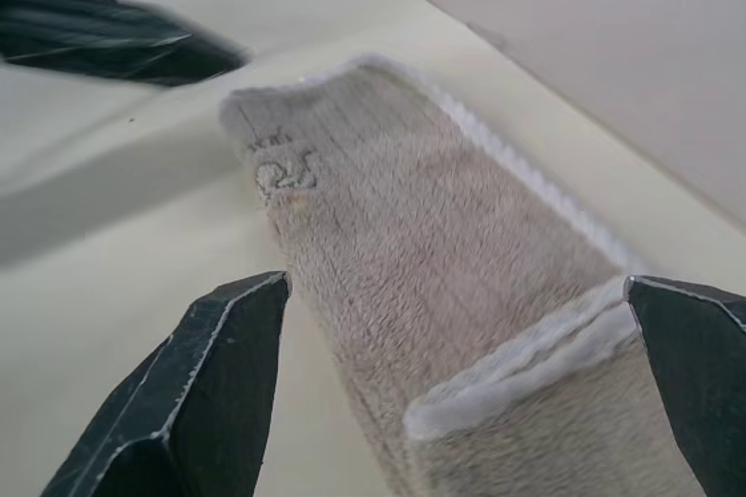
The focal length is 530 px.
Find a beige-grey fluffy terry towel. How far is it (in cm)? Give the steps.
Position in the image: (459, 285)
Edges: (341, 372), (624, 248)
Size in pixels = sqrt((624 - 341)^2 + (372 - 248)^2) = 309 px
Actual size ≈ 10.9 cm
Depth = focal length * actual size / size in pixels = 530 * 10.9 / 309 = 18.7 cm
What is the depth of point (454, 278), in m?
0.180
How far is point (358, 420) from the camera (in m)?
0.152
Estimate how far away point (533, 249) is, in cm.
18.8
